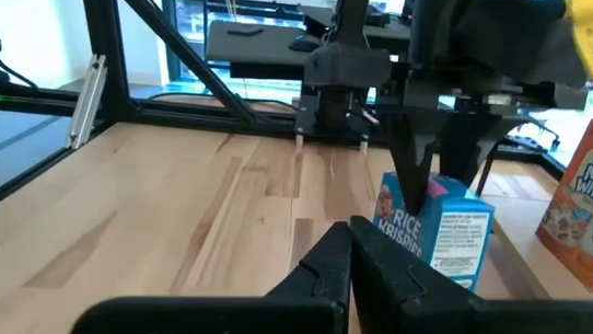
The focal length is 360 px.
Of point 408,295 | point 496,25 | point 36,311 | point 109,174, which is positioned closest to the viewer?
point 408,295

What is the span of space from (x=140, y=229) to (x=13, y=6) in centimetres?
301.1

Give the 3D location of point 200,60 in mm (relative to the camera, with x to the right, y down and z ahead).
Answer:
(-151, -169, 573)

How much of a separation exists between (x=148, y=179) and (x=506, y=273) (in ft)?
1.41

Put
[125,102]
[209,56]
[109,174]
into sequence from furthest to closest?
[209,56] → [125,102] → [109,174]

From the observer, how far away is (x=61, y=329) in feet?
0.88

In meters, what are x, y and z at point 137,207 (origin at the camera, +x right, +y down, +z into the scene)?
(-0.178, 0.046, 0.407)

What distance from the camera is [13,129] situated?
56.6cm

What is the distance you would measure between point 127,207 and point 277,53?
0.68 m

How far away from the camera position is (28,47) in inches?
104.44

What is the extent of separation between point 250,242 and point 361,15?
1.141 feet

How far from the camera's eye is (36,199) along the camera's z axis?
406 mm

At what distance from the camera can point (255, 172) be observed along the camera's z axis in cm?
50.0

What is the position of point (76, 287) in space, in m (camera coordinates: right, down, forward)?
(-0.183, 0.100, 0.302)

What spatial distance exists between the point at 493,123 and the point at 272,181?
0.31 meters

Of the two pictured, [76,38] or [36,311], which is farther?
[76,38]

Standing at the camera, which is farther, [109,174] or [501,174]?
[501,174]

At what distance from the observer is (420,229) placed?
23.0cm

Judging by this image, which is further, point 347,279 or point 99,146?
point 99,146

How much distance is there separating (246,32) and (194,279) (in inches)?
41.46

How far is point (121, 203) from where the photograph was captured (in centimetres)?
41.3

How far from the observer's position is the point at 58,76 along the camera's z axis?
2907mm

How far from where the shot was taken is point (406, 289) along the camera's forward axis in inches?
2.39
